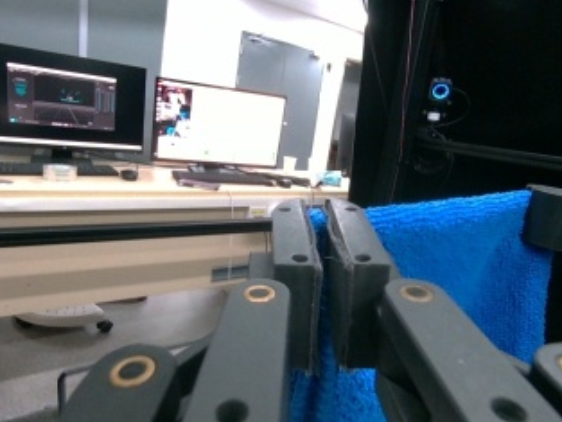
The scene depth at pixel (501,54) is one hundred twenty-nine centimetres.
The estimated distance from pixel (185,259) to pixel (501,54) is one hundred thirty-three centimetres.
As far as I can tell, pixel (9,298) is one hundred twenty-two centimetres from the camera.
The actual distance between pixel (225,149) and pixel (9,298) is close to one hundred three centimetres.
